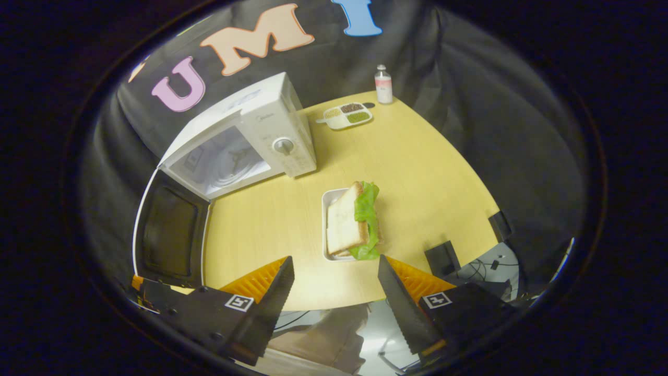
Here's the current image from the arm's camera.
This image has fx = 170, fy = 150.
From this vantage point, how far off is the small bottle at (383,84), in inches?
About 17.8 inches from the camera.
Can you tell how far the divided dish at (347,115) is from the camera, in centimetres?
Roughly 53.0 centimetres.
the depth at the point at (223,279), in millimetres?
Approximately 339 millimetres.
